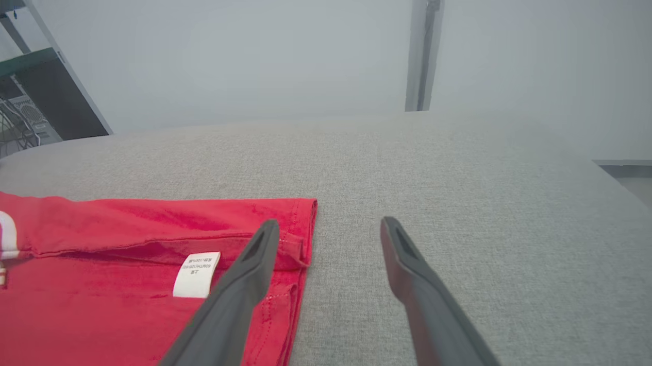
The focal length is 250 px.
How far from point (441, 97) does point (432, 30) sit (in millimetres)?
158

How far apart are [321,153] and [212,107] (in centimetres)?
58.9

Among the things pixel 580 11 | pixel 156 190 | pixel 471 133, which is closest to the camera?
pixel 156 190

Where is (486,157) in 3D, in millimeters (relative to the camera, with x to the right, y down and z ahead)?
(170, -27, 271)

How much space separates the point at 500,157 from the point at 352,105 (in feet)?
1.608

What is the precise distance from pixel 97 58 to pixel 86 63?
4.6 cm

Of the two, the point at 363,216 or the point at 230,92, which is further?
the point at 230,92

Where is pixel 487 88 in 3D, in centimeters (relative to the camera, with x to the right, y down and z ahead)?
(40.6, -23.7, 65.1)

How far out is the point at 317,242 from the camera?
0.198m

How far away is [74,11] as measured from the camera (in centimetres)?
64.7

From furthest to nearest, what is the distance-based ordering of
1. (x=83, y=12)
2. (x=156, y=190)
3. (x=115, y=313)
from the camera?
(x=83, y=12) → (x=156, y=190) → (x=115, y=313)

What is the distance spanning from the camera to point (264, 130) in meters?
0.384

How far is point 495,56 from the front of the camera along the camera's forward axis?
0.611m

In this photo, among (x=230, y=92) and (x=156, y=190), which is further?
(x=230, y=92)

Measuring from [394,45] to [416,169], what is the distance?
1.566ft

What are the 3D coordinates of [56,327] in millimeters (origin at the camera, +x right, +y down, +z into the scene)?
(-179, 95, 153)

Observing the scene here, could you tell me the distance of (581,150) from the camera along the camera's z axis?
2.340 ft

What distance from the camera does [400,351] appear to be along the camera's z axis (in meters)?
0.136

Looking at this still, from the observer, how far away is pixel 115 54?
0.703 metres

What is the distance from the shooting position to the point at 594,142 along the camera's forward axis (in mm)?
696

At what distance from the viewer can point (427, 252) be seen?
182 mm

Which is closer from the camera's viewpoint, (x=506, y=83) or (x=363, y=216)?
(x=363, y=216)

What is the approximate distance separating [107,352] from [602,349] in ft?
0.936
